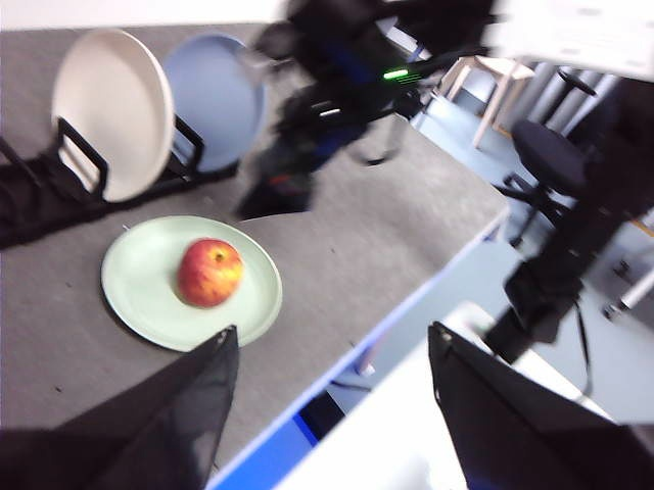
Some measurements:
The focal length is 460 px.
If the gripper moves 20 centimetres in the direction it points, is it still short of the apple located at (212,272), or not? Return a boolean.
True
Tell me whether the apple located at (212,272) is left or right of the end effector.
Left, that's it.
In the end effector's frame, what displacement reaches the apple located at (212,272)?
It's 13.6 centimetres left, 13.7 centimetres down and 35.9 centimetres forward in the gripper's frame.
